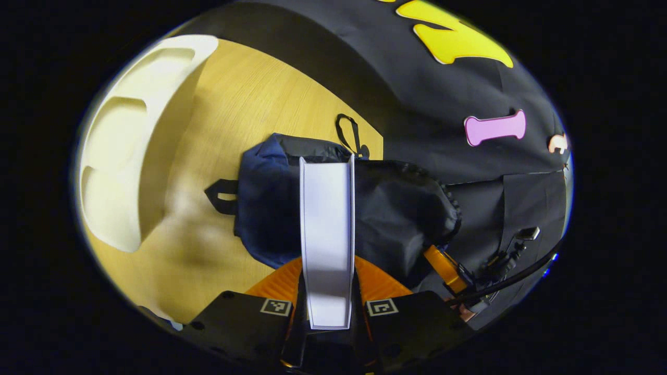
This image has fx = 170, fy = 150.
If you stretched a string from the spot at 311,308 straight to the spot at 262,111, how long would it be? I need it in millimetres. 355 mm
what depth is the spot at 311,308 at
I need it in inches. 4.2 in
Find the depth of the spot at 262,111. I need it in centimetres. 27.2 cm
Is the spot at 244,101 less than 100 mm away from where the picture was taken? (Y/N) N
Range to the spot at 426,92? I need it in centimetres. 31.5 cm
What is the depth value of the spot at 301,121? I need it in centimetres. 34.5 cm
